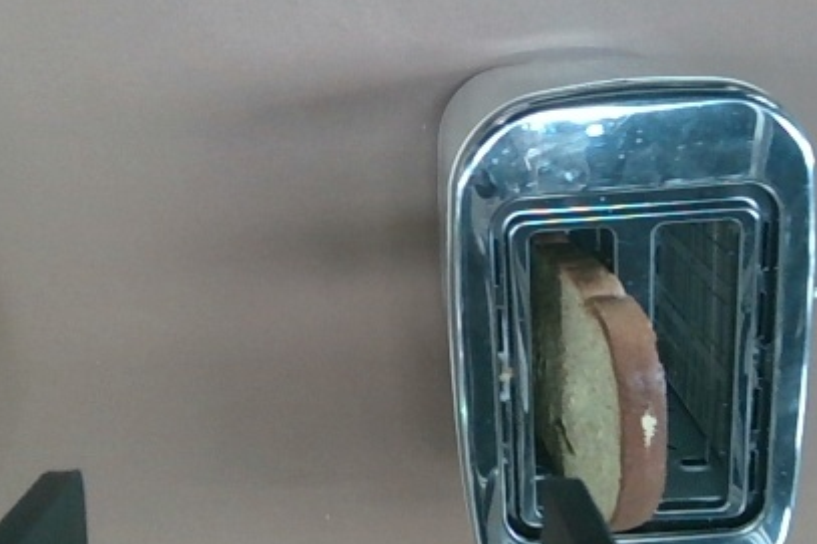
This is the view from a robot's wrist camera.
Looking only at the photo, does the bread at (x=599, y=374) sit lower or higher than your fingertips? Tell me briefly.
In the photo, the bread at (x=599, y=374) appears higher than the fingertips.

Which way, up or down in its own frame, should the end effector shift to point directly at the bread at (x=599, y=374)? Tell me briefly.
It's down in the gripper's frame.

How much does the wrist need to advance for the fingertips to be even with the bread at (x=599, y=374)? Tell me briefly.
The bread at (x=599, y=374): 14.0 cm.

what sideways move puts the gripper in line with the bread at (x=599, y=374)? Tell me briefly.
From here, 10.1 cm to the right.

